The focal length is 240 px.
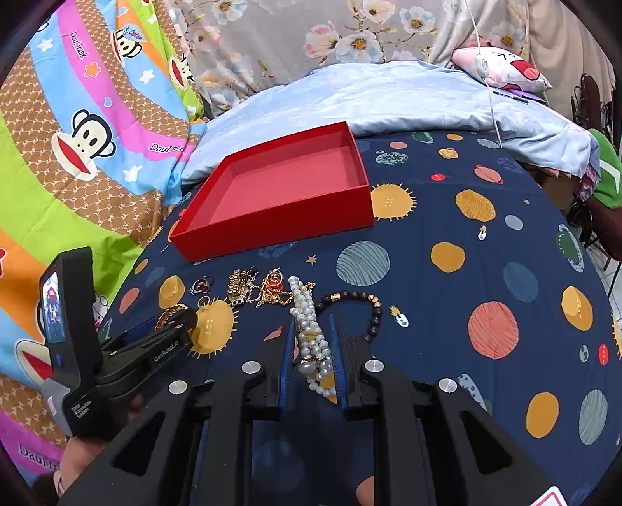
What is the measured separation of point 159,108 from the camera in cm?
56.6

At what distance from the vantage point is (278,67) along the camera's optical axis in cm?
87.4

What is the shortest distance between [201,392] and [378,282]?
0.17 m

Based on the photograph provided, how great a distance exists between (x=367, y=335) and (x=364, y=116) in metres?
0.42

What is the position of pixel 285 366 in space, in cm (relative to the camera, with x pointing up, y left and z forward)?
(-3.6, 0.9, 7.8)

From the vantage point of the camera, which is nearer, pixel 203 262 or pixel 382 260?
pixel 382 260

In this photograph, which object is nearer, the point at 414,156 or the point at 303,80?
the point at 414,156

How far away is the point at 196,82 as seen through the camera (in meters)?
0.78

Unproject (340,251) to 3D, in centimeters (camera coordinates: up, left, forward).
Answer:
(1.1, -2.7, 23.4)

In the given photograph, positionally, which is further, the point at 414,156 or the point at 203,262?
the point at 414,156

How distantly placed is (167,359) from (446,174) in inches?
14.42

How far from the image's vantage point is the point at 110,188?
38.1 centimetres

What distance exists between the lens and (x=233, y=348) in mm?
196

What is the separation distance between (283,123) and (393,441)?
0.61 metres

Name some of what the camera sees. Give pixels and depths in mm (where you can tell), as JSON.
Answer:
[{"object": "pillow", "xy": [502, 70]}, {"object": "empty red tray", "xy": [271, 234], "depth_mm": 253}, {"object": "pearl bracelet", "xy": [309, 327]}, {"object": "dark bead bracelet", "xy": [358, 296]}, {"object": "pale blue blanket", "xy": [389, 96], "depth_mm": 503}]

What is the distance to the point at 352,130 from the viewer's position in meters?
0.40

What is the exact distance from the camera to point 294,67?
880 millimetres

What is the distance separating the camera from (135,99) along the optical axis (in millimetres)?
498
